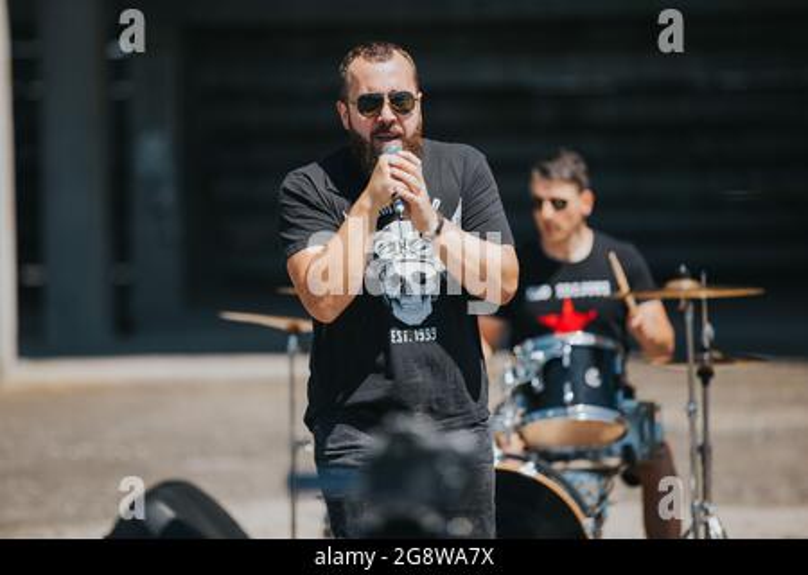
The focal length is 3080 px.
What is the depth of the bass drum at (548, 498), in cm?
1060.9
